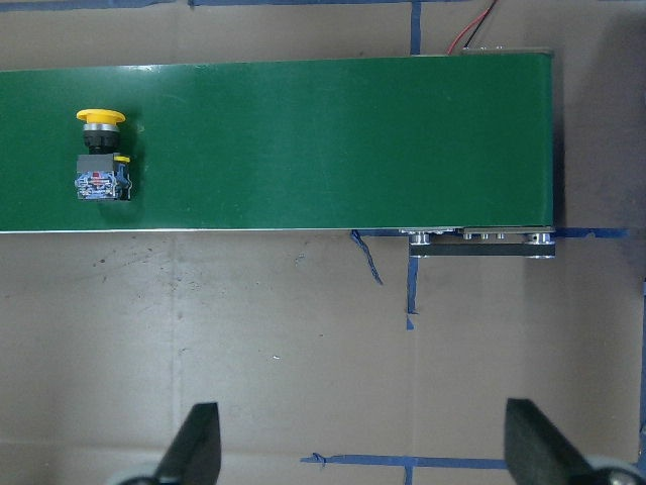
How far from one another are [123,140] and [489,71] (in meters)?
0.330

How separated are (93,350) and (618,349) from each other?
548 mm

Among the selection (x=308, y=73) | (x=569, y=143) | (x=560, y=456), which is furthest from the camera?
(x=569, y=143)

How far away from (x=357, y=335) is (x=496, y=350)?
0.465 feet

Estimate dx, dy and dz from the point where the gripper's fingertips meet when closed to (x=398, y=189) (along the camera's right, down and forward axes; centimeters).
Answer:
(5.2, -10.4, 25.2)

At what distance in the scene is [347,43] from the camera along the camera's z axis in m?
0.484

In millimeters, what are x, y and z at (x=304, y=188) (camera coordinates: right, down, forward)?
(-18, -48, 417)

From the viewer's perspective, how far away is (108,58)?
19.63 inches

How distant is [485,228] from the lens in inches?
15.92

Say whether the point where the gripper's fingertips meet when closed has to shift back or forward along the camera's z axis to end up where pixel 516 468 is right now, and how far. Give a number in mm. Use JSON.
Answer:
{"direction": "back", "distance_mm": 23}

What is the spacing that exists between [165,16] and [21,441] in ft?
1.593

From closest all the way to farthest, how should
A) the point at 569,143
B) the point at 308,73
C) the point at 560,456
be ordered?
the point at 560,456 → the point at 308,73 → the point at 569,143

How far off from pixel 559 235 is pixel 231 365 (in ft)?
1.192

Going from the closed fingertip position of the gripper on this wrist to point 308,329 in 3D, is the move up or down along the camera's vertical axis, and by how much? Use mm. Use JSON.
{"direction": "down", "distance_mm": 34}

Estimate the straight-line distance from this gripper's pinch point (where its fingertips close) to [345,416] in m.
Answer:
0.354

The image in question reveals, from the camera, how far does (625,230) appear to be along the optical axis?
47.0 cm

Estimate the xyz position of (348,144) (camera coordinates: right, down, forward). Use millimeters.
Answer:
(21, -86, 415)

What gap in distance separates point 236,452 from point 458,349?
0.258 metres

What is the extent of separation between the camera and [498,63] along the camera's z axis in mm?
406

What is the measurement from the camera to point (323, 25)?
1.590ft

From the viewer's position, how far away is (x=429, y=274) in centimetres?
48.4

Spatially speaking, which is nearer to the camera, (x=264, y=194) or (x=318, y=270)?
(x=264, y=194)

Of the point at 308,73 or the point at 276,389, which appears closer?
the point at 308,73

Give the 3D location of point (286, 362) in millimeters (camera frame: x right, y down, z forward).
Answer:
(-41, 126, 494)

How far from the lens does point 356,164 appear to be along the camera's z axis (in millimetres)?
414

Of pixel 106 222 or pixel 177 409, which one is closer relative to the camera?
pixel 106 222

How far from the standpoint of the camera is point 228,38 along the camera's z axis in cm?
49.0
